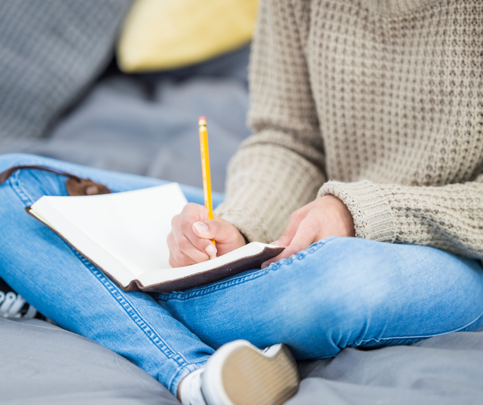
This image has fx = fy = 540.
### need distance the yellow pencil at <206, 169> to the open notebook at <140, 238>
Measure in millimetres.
138

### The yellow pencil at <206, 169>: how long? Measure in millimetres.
175

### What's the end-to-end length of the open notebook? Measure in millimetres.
294

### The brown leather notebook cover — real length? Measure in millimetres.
285

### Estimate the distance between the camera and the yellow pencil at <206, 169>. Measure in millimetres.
671

